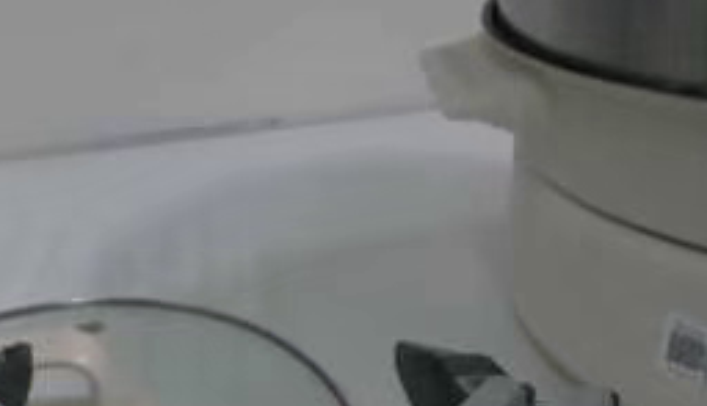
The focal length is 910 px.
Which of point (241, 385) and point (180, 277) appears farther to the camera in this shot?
point (180, 277)

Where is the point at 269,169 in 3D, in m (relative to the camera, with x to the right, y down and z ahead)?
(-0.062, -0.024, 0.661)

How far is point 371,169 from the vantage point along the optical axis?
0.652 m

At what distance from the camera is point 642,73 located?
1.092 ft

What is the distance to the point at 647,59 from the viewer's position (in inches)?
13.00

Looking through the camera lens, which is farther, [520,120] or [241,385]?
[241,385]

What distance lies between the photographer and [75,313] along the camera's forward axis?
1.582 feet

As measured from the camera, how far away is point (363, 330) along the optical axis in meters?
0.473

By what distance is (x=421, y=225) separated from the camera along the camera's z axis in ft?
1.879

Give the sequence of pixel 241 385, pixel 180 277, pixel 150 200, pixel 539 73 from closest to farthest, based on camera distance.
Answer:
pixel 539 73 → pixel 241 385 → pixel 180 277 → pixel 150 200

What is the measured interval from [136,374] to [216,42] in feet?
1.127

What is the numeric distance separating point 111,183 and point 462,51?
327 mm

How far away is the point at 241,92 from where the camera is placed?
726mm

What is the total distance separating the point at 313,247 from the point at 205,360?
130 millimetres

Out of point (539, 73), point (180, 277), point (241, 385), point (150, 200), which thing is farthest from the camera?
point (150, 200)

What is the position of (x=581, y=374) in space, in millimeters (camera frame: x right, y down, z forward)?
(92, 71, 409)

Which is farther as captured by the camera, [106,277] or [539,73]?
[106,277]

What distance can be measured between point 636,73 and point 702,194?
4.6 centimetres

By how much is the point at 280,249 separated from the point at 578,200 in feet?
0.715

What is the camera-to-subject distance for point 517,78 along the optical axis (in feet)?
1.252

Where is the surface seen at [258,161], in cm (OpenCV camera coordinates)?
(-7.2, -3.1, 67.9)

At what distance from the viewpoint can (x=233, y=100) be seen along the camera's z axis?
728 millimetres

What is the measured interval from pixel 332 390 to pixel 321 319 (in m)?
0.069
